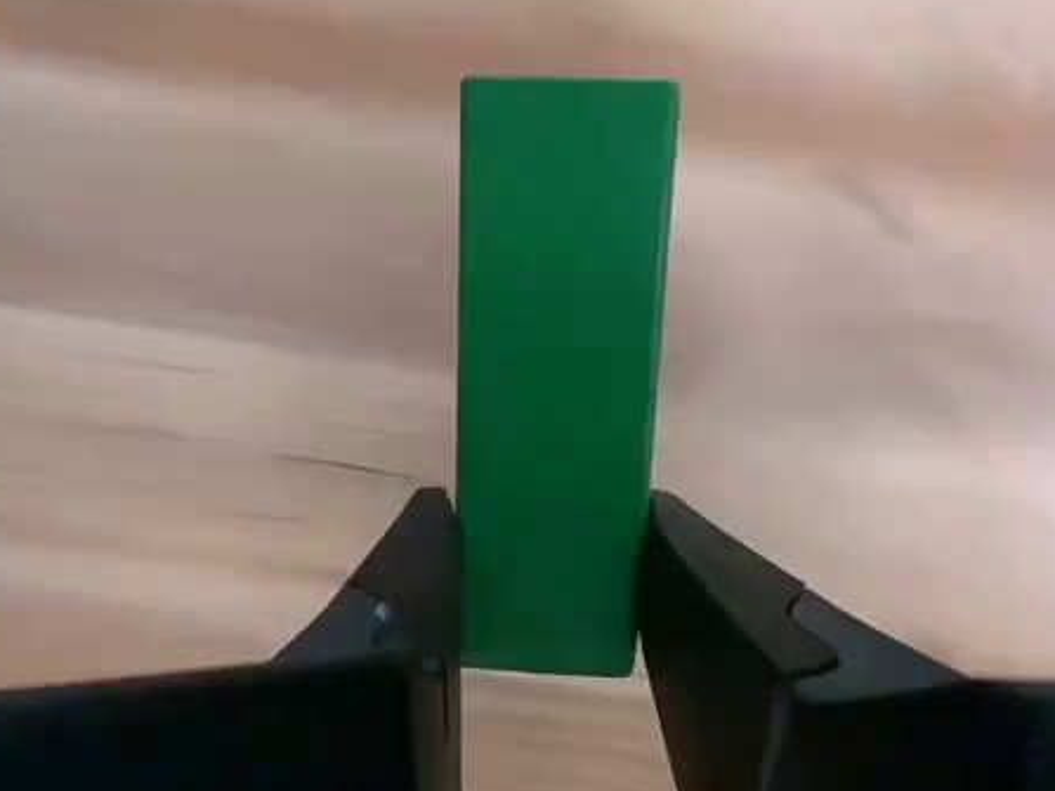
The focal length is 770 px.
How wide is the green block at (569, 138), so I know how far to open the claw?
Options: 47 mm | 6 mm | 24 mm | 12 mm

24 mm

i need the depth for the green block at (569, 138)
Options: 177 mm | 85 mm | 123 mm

85 mm

